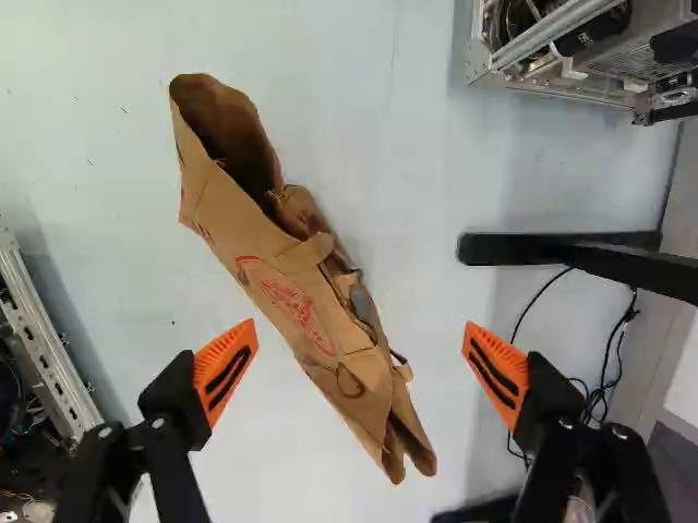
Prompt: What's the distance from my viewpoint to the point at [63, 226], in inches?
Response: 15.4

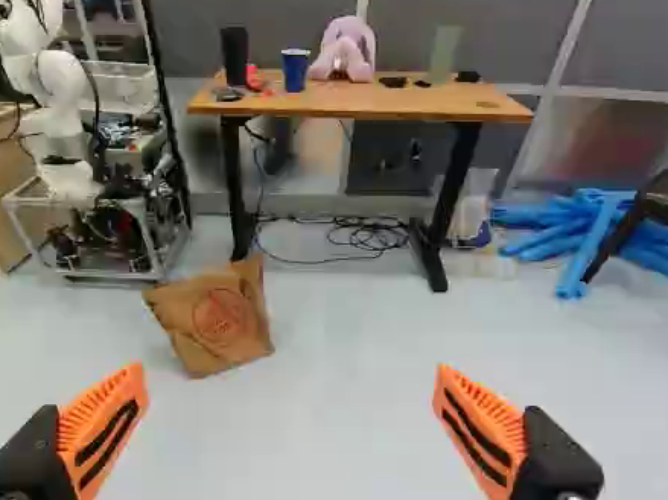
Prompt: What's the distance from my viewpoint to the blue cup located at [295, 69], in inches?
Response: 48.9

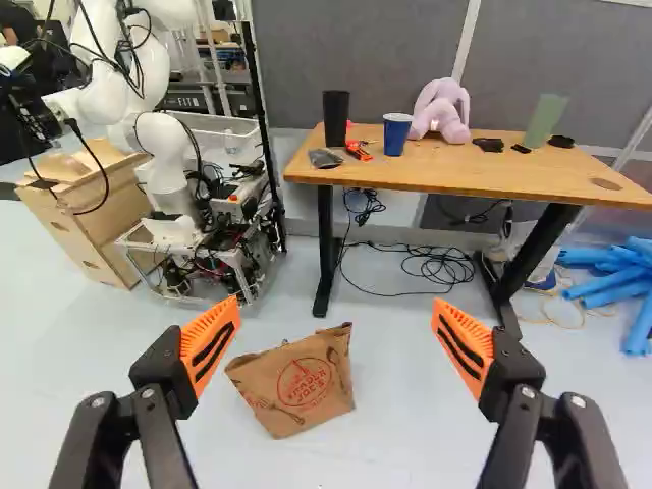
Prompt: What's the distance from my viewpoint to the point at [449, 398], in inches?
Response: 34.5

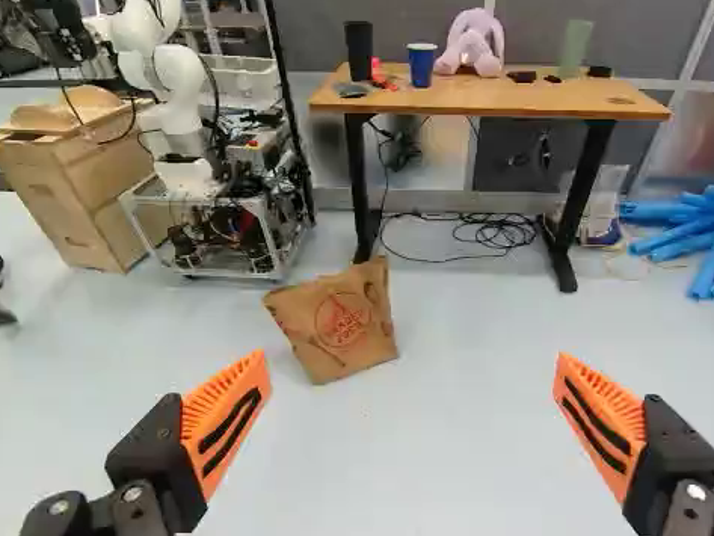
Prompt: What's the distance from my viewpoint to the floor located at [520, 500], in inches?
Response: 31.6

